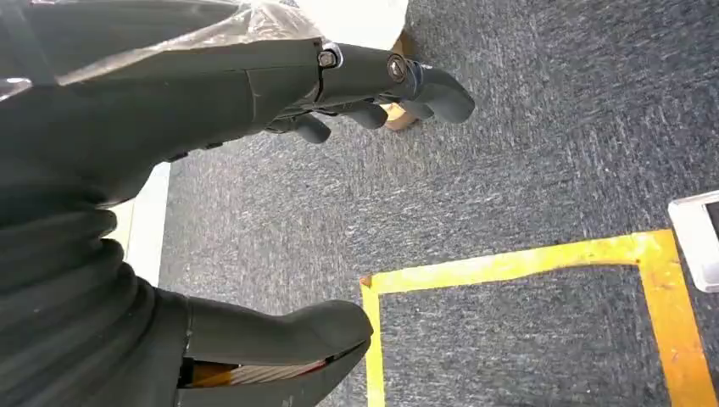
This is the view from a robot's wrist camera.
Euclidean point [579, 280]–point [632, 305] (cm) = 6.6
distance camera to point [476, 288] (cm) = 58.7
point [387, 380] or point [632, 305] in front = point [632, 305]
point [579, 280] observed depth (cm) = 50.0
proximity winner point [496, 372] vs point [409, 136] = point [496, 372]
